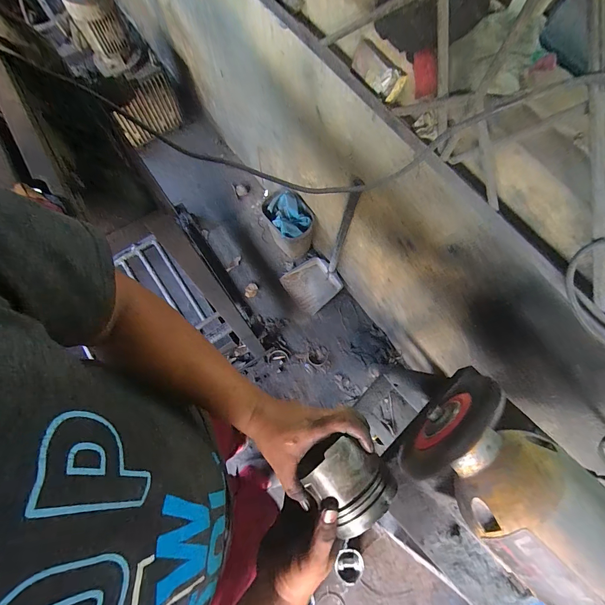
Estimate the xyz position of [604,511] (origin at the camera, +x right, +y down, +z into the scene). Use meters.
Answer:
(0.289, 0.199, 0.308)

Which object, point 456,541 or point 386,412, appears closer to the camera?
point 456,541

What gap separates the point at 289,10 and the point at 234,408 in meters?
0.817

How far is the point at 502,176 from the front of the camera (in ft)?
1.669

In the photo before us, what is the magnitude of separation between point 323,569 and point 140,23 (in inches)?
96.80

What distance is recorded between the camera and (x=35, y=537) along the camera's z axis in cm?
15.5

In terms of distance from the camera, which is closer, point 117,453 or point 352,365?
point 117,453

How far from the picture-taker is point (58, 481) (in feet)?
0.541

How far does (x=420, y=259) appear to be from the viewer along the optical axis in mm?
835

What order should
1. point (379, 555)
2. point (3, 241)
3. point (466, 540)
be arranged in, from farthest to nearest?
point (379, 555) > point (466, 540) > point (3, 241)

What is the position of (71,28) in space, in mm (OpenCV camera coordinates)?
(-937, -1110, 1305)

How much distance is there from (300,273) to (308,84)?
760 mm

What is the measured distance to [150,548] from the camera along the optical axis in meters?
0.224

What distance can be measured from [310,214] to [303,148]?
0.813ft

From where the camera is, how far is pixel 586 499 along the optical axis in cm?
31.1

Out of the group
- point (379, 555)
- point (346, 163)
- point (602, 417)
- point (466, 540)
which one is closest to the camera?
point (466, 540)

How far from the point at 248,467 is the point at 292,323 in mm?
587

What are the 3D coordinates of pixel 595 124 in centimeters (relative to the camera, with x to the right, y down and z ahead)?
(31.4, -19.1, 34.5)

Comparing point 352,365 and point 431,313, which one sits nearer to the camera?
point 431,313

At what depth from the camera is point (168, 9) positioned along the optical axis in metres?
1.294

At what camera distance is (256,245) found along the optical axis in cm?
155.2

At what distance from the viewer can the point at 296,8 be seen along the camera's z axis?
2.237 ft

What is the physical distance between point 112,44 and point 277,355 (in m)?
1.403
